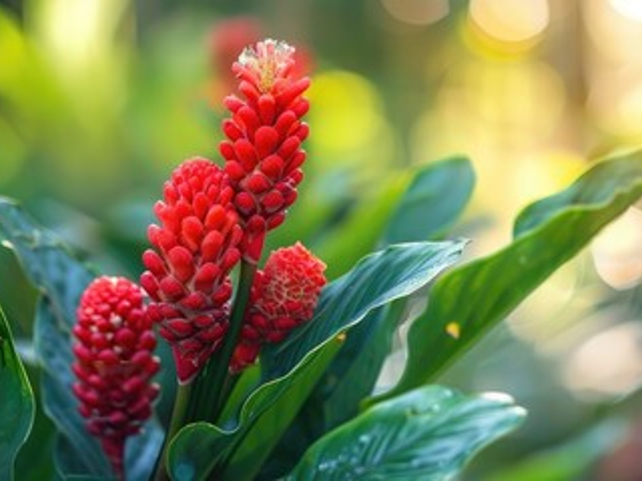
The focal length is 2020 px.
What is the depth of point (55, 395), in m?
1.139
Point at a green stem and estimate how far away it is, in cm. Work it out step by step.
Location: (225, 351)
Opposite edges: (205, 419), (251, 263)
Size in pixels = sqrt((251 - 205)^2 + (419 - 263)^2) = 163 px
Physical size ≈ 8.3 cm
Depth = focal length * physical size / size in pixels = 2020 * 8.3 / 163 = 102.9 cm
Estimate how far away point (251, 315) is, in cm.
102.4
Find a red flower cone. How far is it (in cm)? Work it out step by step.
Location: (193, 263)
Opposite edges: (185, 381), (199, 159)
Size in pixels = sqrt((199 - 185)^2 + (381 - 159)^2) = 222 px
Physical size ≈ 10.8 cm
Depth = focal length * physical size / size in pixels = 2020 * 10.8 / 222 = 98.3 cm
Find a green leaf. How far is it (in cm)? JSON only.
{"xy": [530, 257], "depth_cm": 111.2}
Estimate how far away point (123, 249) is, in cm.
151.3
